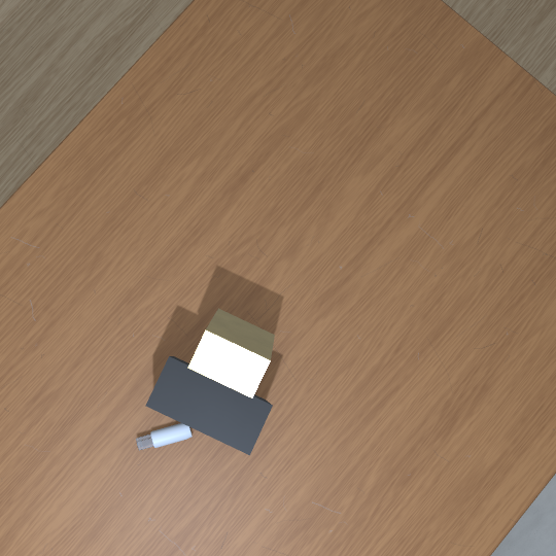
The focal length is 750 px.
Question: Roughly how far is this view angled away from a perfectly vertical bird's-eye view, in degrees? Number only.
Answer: 8

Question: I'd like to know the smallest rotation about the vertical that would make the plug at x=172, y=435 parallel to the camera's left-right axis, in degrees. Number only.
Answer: 16

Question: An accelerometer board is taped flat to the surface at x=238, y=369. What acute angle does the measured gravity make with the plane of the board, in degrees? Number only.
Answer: 74

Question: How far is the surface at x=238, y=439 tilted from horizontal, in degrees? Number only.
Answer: 0

